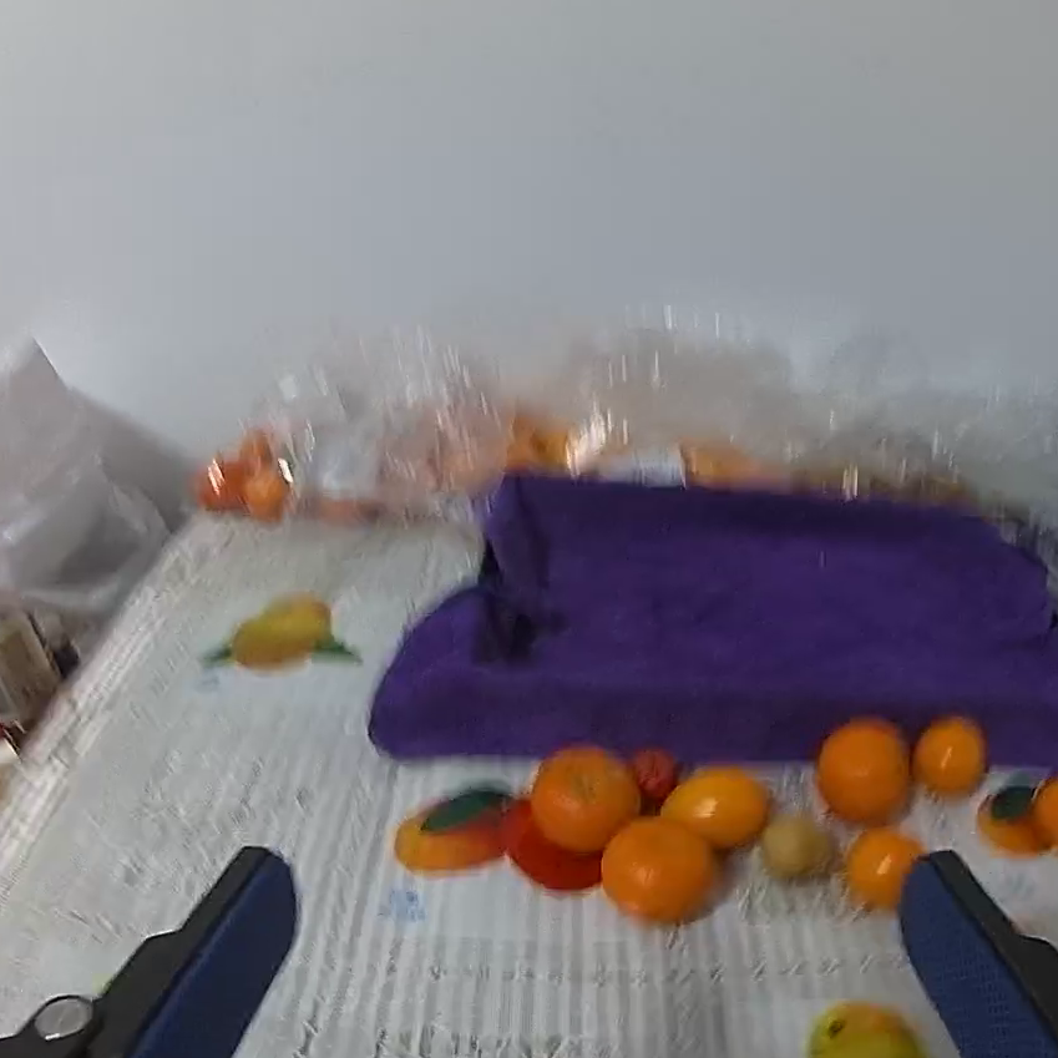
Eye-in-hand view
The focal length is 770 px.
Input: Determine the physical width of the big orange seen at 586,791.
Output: It measures about 4.0 centimeters.
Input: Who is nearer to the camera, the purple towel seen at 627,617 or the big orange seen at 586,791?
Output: That would be the big orange.
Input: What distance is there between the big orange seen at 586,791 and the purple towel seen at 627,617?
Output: I'd say 14.8 centimeters.
